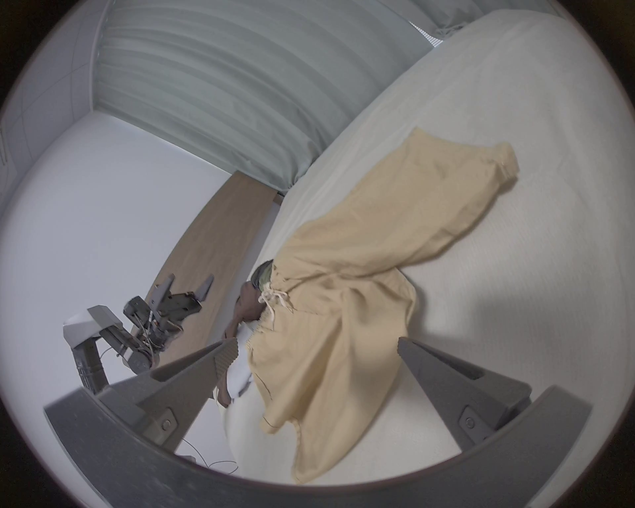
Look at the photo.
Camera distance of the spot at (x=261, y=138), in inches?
It's about 40.2 in away.
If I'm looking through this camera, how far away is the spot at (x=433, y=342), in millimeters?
Estimated at 106 mm.
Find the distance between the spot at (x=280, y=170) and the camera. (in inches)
It's roughly 47.9 in from the lens.
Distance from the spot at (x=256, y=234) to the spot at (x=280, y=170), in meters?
About 0.532 m.
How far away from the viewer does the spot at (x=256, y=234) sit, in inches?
Somewhere near 44.7 in.
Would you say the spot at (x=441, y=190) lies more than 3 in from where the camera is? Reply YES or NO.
YES
